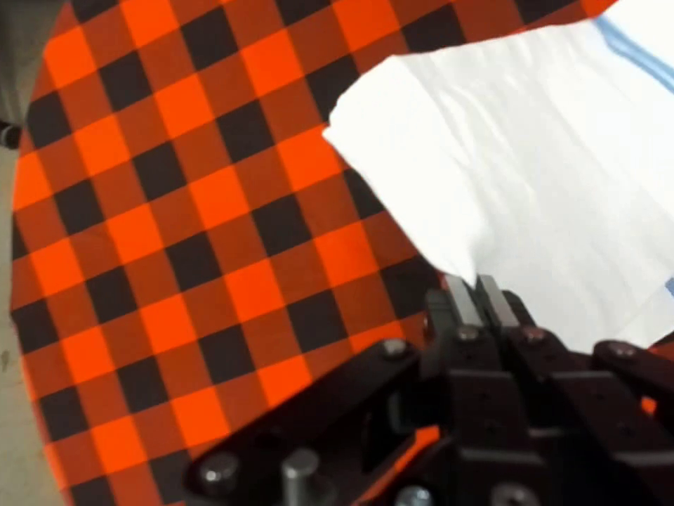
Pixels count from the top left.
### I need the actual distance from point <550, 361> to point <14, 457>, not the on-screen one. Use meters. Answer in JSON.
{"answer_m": 1.741}

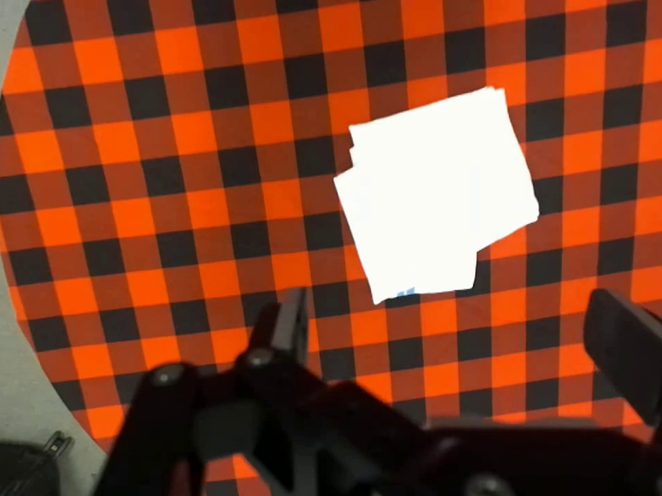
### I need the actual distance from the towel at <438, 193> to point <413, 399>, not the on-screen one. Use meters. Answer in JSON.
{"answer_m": 0.255}

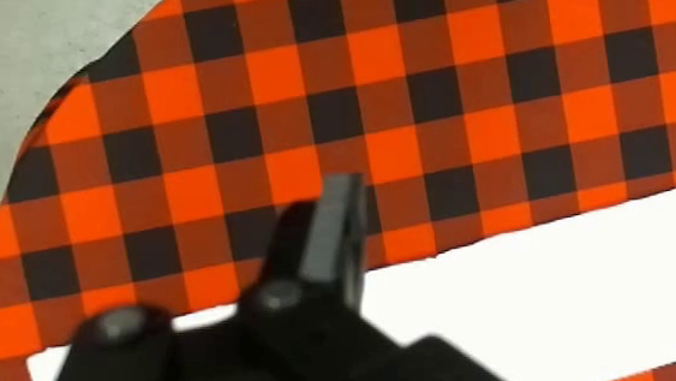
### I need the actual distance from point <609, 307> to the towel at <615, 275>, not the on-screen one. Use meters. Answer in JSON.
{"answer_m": 0.027}

